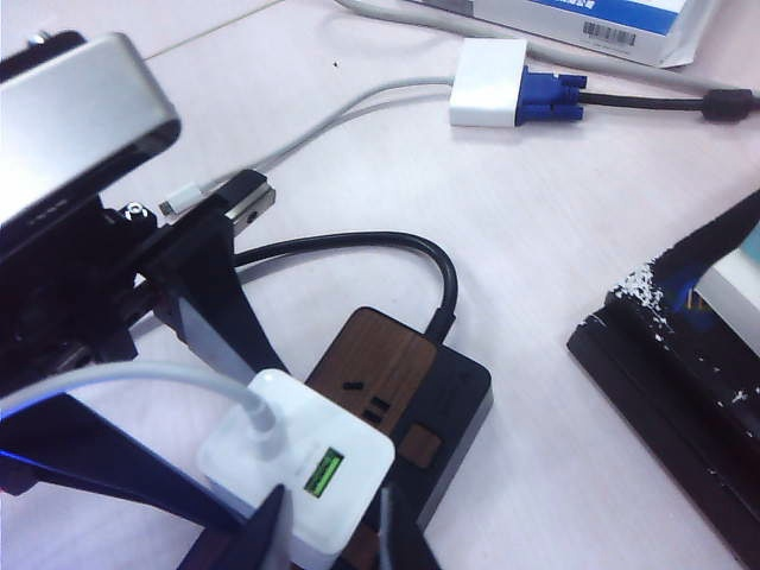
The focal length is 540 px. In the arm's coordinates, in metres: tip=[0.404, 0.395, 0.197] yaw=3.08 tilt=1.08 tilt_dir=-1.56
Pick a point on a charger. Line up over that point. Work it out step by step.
Charger: pixel (298, 476)
Going straight down, the gripper lands at: (418, 557)
Error right in the image ~ -0.025 m
Error up in the image ~ 0.013 m
Image right, in the arm's axes = (cos(yaw), sin(yaw)) = (cos(3.08), sin(3.08)) = (-0.998, 0.062)
Image up, in the arm's axes = (-sin(yaw), cos(yaw)) = (-0.062, -0.998)
Move = error right * image right + error up * image up = -0.025 * (-0.998, 0.062) + 0.013 * (-0.062, -0.998) = (0.024, -0.015) m
Goal = tip + move = (0.404, 0.395) + (0.024, -0.015) = (0.428, 0.380) m
Distance to move = sqrt(0.024**2 + (-0.015)**2) = 0.028 m
Already lined up (within 0.02 m)? 0.028 >= 0.02, so no
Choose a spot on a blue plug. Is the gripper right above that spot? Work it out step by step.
Blue plug: pixel (545, 96)
Going straight down, the gripper lands at: (418, 557)
Error right in the image ~ 0.079 m
Error up in the image ~ 0.237 m
Image right, in the arm's axes = (cos(yaw), sin(yaw)) = (cos(3.08), sin(3.08)) = (-0.998, 0.062)
Image up, in the arm's axes = (-sin(yaw), cos(yaw)) = (-0.062, -0.998)
Move = error right * image right + error up * image up = 0.079 * (-0.998, 0.062) + 0.237 * (-0.062, -0.998) = (-0.094, -0.232) m
Goal = tip + move = (0.404, 0.395) + (-0.094, -0.232) = (0.310, 0.163) m
Distance to move = sqrt((-0.094)**2 + (-0.232)**2) = 0.250 m
Lined up (within 0.02 m)? 0.250 >= 0.02, so no
